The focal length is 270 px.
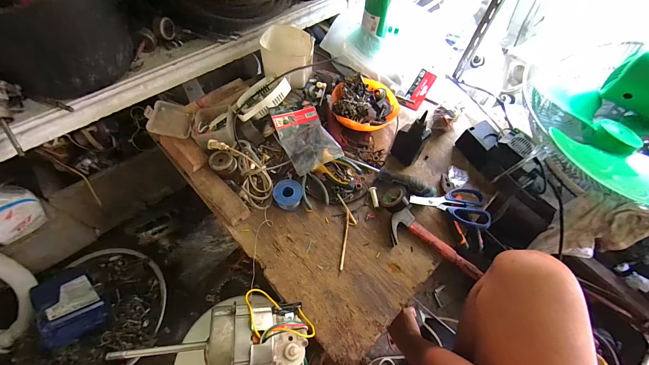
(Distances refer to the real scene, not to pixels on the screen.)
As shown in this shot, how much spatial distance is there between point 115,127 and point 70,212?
8.61 inches

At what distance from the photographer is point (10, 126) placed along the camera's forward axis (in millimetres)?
458

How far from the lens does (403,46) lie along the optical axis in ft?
2.491

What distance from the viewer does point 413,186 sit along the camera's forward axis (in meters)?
0.531

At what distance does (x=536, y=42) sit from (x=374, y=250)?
0.863 m

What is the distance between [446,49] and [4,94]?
997mm

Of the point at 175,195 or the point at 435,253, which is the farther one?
the point at 175,195

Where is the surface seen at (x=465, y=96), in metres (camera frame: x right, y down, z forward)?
(0.345, -0.210, 0.667)

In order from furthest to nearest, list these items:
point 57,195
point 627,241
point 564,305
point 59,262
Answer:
1. point 59,262
2. point 57,195
3. point 627,241
4. point 564,305

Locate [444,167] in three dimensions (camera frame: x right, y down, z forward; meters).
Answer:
(0.260, -0.032, 0.592)

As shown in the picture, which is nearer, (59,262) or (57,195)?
(57,195)

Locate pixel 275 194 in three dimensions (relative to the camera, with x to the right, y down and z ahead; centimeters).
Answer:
(-9.0, 2.2, 50.8)

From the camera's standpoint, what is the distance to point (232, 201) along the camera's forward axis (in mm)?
493

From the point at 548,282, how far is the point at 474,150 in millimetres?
302

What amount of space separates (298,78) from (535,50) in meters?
0.757

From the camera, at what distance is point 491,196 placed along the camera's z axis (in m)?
0.565

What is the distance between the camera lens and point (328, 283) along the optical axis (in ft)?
1.529

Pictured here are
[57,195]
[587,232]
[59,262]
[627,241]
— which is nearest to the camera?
[627,241]

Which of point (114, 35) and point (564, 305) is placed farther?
point (114, 35)

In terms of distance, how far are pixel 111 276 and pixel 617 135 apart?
1129 mm

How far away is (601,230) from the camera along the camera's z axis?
524mm

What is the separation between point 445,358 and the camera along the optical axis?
1.319 feet

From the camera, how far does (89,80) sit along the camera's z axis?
19.13 inches
